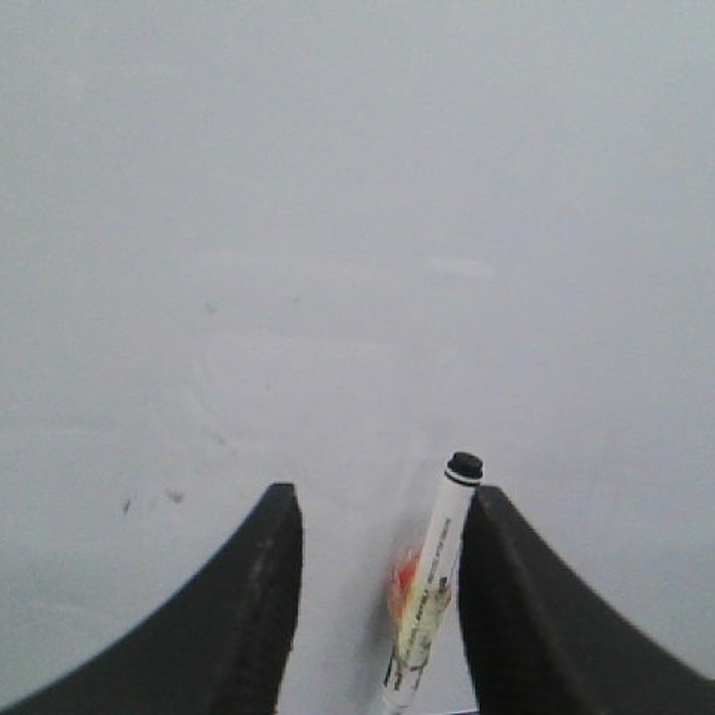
Operator: distance from fingertips to the marker at column 431, row 598 in inches? Format: JSON
Robot: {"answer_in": 8.4}
